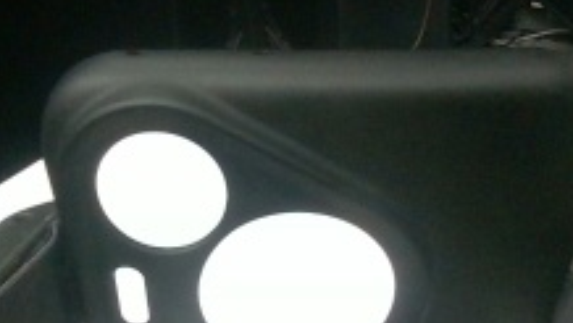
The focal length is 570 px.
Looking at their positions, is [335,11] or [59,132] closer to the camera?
[59,132]

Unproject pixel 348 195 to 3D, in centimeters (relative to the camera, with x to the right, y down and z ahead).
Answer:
(0.8, 0.5, 7.7)

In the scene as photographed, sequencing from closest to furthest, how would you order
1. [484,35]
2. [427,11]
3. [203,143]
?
[203,143] → [427,11] → [484,35]

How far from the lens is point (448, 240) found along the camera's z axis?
80 millimetres

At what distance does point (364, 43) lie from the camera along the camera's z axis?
1643mm

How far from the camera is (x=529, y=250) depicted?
0.08 m

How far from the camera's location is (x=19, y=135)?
3.789 feet

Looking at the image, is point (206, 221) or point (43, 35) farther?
point (43, 35)

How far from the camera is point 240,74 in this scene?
0.07 meters

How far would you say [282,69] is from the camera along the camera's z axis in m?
0.07

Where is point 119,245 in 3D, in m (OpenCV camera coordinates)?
(-0.024, 0.012, 0.078)

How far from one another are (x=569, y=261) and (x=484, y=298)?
0.01 metres

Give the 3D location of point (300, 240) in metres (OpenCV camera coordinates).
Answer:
(0.002, 0.011, 0.079)

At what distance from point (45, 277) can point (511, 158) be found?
0.07 m

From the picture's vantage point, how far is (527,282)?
0.273 ft

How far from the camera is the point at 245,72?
74 mm

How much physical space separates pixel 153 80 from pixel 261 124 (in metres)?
0.01

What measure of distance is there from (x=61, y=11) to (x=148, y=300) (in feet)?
4.04

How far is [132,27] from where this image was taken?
136.6cm

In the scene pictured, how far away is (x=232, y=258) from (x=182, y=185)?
0.51 inches

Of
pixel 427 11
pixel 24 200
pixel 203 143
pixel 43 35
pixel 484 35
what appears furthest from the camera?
pixel 484 35

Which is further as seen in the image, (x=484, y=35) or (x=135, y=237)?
(x=484, y=35)
